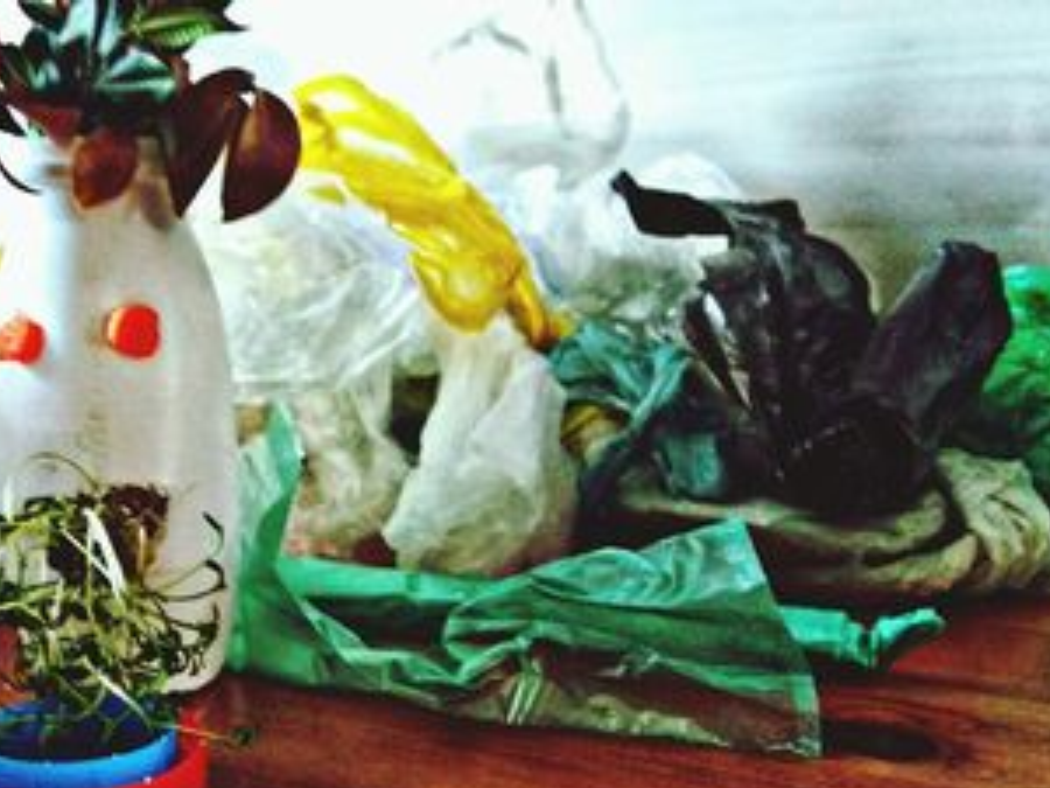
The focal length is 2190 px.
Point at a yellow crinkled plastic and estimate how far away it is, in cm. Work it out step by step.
Position in the image: (425, 208)
Edges: (309, 82), (551, 344)
Size in pixels = sqrt((551 - 309)**2 + (344 - 82)**2) = 357 px
Physical size ~ 10.6 cm
Depth = focal length * physical size / size in pixels = 2190 * 10.6 / 357 = 65.0 cm
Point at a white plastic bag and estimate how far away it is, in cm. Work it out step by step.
Position in the image: (488, 464)
Edges: (470, 572), (509, 327)
Size in pixels = sqrt((509 - 470)**2 + (572 - 327)**2) = 248 px
Physical size ~ 7.0 cm
Depth = focal length * physical size / size in pixels = 2190 * 7.0 / 248 = 61.8 cm
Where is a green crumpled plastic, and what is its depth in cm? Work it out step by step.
Position in the image: (551, 632)
Edges: (243, 590), (922, 639)
Size in pixels = sqrt((922 - 243)**2 + (639 - 590)**2) = 681 px
Physical size ~ 16.7 cm
Depth = focal length * physical size / size in pixels = 2190 * 16.7 / 681 = 53.7 cm
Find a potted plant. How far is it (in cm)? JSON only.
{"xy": [71, 677], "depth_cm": 44.4}
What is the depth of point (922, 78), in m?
0.77
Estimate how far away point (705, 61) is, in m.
0.81
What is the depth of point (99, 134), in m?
0.49
